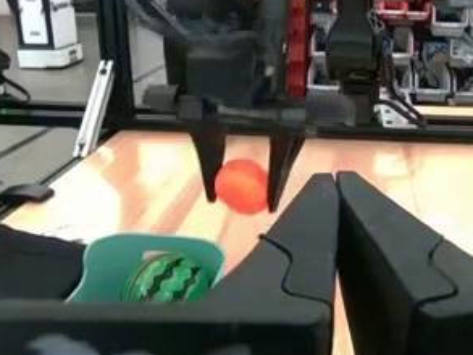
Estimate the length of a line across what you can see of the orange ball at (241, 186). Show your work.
Actual size: about 4.2 cm
Edge pixels: (215, 186), (265, 186)
Size in the image = 265 - 215 = 50 px
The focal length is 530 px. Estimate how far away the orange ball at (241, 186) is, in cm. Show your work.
Distance = focal length * actual size / size in the image = 530 * 4.2 / 50 = 44.5 cm
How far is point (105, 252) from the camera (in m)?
0.38
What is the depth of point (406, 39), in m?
2.25
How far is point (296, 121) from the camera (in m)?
0.41
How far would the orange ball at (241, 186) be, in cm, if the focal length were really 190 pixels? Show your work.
Distance = focal length * actual size / size in the image = 190 * 4.2 / 50 = 16.0 cm
